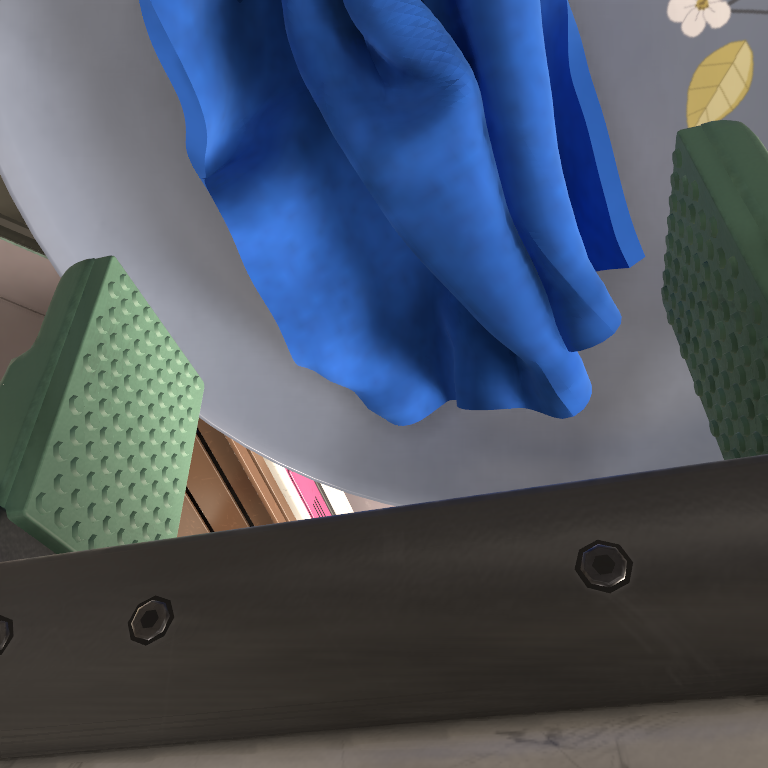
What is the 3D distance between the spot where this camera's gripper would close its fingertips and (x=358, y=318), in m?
0.062

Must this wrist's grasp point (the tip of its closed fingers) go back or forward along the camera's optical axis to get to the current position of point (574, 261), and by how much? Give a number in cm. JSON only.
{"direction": "forward", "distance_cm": 2.7}

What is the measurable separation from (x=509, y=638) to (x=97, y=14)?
0.179m

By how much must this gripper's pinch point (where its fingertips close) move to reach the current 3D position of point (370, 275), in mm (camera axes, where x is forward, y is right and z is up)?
(61, -7, 10)

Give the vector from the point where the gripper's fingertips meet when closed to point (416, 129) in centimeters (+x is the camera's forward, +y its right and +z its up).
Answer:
(1.5, 0.4, 3.3)

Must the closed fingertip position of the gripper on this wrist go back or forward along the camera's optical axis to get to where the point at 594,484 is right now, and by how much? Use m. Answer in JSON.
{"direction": "back", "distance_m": 0.064}

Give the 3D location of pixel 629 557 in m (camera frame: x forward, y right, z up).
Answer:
(0.061, 0.021, -0.015)

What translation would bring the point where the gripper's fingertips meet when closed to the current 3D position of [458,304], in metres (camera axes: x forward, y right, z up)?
(0.053, 0.016, 0.001)

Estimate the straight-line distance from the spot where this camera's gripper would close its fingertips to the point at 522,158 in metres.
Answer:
0.043

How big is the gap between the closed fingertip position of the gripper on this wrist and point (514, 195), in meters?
0.042

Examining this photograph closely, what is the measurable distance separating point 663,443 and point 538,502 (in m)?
0.160

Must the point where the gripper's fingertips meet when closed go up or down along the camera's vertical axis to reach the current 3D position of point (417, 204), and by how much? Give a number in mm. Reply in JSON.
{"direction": "up", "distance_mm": 19}

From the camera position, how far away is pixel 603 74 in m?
0.170

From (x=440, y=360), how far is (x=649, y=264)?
0.205 ft

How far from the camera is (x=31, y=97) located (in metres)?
0.177

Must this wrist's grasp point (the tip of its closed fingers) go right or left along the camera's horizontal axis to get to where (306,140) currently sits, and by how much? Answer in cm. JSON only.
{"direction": "left", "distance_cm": 2.2}

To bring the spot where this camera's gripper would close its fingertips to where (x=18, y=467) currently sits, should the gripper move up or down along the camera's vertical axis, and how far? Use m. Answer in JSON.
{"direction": "down", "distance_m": 0.031}

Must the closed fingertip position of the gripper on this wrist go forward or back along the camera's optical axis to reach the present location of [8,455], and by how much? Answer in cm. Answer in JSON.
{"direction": "back", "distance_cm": 3.3}

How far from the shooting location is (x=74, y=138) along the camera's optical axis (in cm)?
18.4

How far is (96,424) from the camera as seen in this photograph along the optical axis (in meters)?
0.109
